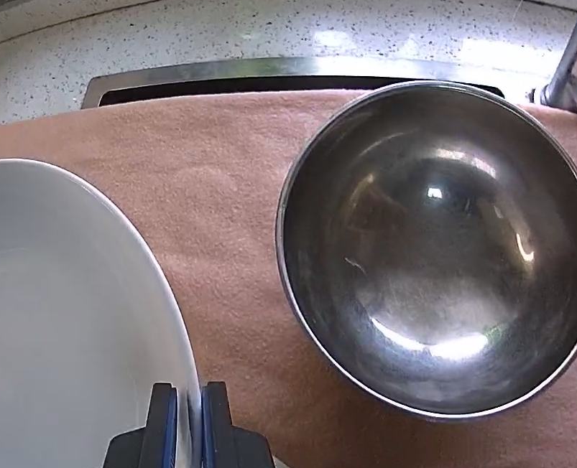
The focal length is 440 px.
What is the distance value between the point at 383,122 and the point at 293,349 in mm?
124

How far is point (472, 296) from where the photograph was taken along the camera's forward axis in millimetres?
200

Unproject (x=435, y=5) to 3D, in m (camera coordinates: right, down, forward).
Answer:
(0.139, -0.200, 0.342)

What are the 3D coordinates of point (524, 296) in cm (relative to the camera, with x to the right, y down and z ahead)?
(11.2, 2.5, 18.5)

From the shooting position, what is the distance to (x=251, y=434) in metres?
0.095

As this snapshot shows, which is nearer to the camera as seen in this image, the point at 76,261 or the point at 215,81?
the point at 76,261

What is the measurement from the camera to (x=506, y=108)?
7.27 inches

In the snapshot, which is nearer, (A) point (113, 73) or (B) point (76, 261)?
(B) point (76, 261)

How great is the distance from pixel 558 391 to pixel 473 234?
106 mm

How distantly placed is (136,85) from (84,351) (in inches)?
11.33

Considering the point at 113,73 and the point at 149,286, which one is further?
the point at 113,73

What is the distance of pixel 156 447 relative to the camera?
8.3 cm

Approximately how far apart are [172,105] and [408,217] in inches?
7.24

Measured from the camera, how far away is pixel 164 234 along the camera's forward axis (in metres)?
0.268

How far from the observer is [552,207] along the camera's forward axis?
0.178 m

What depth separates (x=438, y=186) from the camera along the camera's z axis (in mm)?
207

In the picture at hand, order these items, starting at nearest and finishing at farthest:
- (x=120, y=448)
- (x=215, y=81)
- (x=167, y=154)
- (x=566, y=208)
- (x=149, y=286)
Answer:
(x=120, y=448) < (x=149, y=286) < (x=566, y=208) < (x=167, y=154) < (x=215, y=81)

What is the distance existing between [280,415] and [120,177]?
188mm

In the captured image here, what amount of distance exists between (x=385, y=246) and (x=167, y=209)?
0.140 m

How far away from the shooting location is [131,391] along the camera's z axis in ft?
0.430

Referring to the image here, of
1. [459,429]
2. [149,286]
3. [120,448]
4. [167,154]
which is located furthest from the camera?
[167,154]

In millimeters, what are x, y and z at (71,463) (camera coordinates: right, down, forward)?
(-75, 82, 130)

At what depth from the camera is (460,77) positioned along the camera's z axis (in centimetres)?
31.2
